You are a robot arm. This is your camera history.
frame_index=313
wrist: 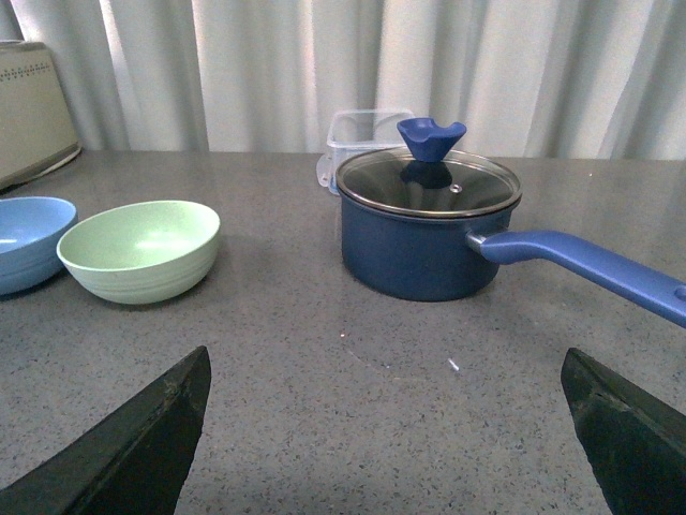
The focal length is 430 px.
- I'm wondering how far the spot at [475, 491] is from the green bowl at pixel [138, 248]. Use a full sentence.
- The straight-line distance between the green bowl at pixel [138, 248] and the spot at [475, 491] is 375 millimetres.
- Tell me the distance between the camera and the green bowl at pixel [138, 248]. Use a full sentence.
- The depth of the green bowl at pixel [138, 248] is 435 millimetres.
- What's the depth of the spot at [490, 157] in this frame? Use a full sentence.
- In this image, the depth of the spot at [490, 157] is roughly 766 millimetres.
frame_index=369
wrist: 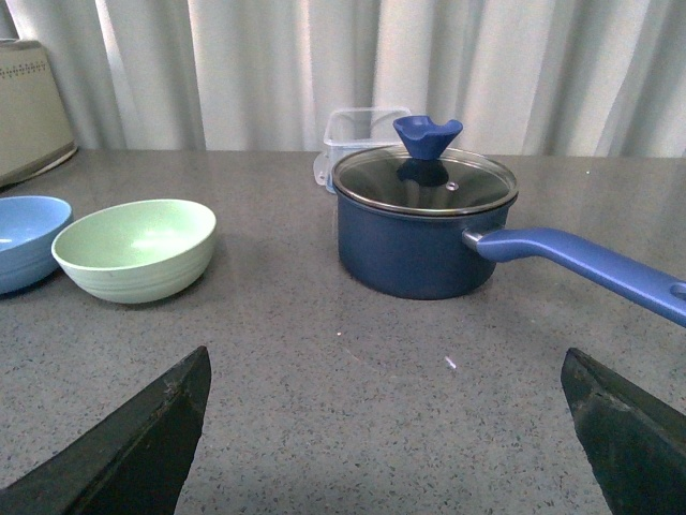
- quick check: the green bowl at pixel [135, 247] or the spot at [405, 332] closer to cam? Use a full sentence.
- The green bowl at pixel [135, 247] and the spot at [405, 332] differ in depth, and the closer of them is the spot at [405, 332].
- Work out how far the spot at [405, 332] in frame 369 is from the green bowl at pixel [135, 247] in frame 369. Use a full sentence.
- The Euclidean distance from the spot at [405, 332] in frame 369 to the green bowl at pixel [135, 247] in frame 369 measures 287 millimetres.
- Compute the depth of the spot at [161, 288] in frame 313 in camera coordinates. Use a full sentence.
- The spot at [161, 288] in frame 313 appears at a camera distance of 355 millimetres.
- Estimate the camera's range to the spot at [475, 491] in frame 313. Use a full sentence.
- The depth at the spot at [475, 491] in frame 313 is 234 millimetres.
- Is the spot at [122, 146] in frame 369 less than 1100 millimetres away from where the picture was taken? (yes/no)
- yes
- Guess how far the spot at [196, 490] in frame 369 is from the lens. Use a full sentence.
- The spot at [196, 490] in frame 369 has a depth from the camera of 235 millimetres.
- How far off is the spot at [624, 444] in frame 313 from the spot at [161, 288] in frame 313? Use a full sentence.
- The spot at [161, 288] in frame 313 and the spot at [624, 444] in frame 313 are 343 millimetres apart.
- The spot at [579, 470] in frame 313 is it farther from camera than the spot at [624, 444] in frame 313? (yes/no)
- yes
